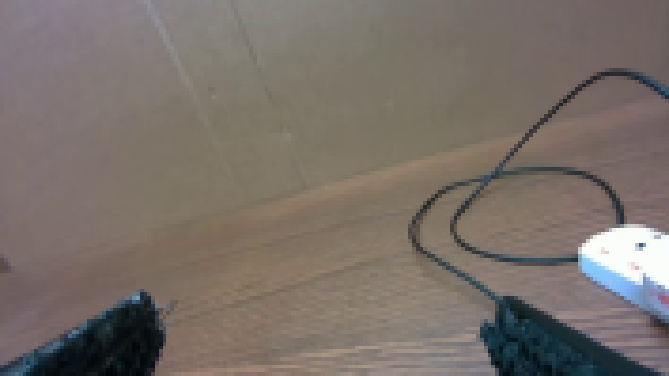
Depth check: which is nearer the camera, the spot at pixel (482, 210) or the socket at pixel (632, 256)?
The socket at pixel (632, 256).
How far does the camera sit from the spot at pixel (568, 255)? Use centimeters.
31.4 cm.
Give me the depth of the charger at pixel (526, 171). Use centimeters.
46.1 cm.
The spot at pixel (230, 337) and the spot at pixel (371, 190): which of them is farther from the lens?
The spot at pixel (371, 190).
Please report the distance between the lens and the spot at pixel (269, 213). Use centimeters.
62.8 cm.
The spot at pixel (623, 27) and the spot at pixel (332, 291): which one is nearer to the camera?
The spot at pixel (332, 291).
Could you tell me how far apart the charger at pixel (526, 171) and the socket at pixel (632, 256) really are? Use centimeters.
21.6 cm.
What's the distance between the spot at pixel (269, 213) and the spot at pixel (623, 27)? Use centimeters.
63.3 cm.
